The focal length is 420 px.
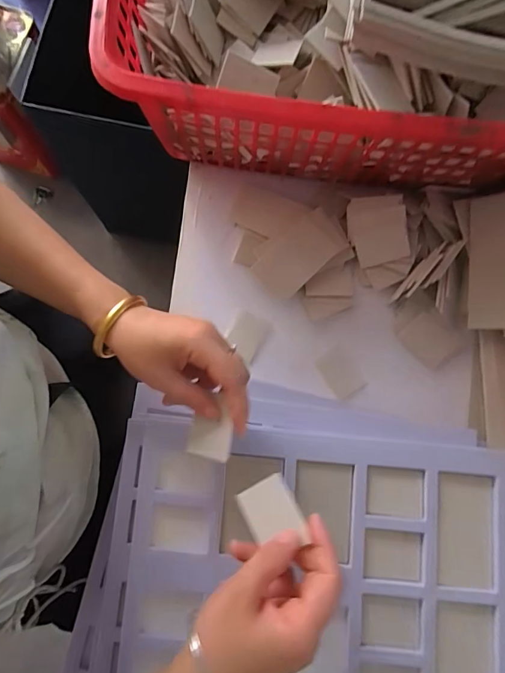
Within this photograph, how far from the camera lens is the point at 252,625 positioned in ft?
0.863

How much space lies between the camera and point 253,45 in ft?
1.453

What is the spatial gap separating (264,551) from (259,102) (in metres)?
0.340

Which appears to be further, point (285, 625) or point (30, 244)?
point (30, 244)

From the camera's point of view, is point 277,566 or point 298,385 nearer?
point 277,566

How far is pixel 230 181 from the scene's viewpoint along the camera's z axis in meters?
0.501

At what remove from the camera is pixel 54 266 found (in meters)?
0.344

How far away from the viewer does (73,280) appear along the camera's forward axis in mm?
344

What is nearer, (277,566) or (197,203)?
(277,566)

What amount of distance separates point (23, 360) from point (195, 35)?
342 millimetres

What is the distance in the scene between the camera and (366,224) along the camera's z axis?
1.547 ft

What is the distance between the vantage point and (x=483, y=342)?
0.459m

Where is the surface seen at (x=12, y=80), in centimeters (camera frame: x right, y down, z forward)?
(-56.1, -59.6, 96.2)

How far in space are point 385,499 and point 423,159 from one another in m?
0.326

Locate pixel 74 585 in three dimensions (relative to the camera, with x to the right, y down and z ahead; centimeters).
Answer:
(-18.8, 26.1, 43.1)

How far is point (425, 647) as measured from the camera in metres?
0.379

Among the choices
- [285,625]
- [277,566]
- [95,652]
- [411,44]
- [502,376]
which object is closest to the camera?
[285,625]

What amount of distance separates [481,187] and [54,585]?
23.53 inches

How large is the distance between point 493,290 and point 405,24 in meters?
0.262

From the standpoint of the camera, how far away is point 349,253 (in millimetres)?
482

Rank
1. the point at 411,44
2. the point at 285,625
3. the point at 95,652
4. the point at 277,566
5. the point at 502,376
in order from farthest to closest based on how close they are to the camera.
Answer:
the point at 502,376
the point at 95,652
the point at 411,44
the point at 277,566
the point at 285,625

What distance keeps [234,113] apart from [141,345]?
203 mm

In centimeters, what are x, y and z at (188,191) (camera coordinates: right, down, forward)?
(-7.6, -17.0, 49.7)
